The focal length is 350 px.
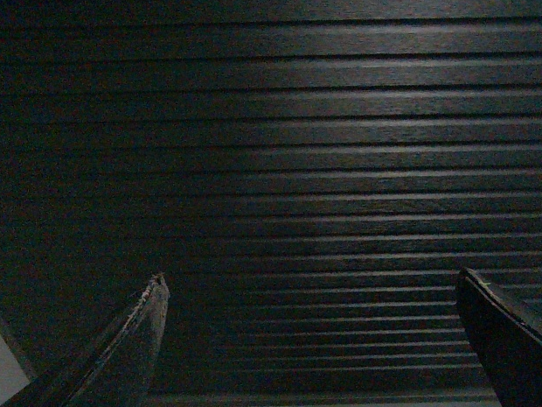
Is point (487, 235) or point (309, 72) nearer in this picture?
point (309, 72)

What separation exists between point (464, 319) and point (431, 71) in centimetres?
22.3

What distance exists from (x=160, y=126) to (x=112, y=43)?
0.065 m

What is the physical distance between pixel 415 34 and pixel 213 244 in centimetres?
24.1

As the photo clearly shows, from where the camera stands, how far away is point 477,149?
290 millimetres

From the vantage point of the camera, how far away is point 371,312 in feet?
1.264

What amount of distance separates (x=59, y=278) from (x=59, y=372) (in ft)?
1.117

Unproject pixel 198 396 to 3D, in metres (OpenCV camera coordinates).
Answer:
(-0.095, 0.254, 0.456)

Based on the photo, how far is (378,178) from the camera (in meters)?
0.303

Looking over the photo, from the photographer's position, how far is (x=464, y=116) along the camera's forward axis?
0.916ft

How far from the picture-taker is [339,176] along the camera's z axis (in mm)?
304

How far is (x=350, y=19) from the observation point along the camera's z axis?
0.246 m

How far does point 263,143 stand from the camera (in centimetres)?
28.9

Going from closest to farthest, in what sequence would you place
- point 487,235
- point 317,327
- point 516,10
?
point 516,10
point 487,235
point 317,327

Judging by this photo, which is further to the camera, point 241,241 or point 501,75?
point 241,241

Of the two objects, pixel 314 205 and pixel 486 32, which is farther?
pixel 314 205

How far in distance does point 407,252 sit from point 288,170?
5.77 inches

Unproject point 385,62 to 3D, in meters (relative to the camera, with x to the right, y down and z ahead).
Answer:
(0.085, -0.104, 0.260)

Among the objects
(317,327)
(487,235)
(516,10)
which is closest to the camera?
(516,10)

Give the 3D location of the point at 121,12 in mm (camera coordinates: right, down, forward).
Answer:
(-103, -131, 245)

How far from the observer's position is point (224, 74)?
263mm

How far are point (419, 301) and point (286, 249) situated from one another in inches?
6.41

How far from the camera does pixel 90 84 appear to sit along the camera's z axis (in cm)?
26.8
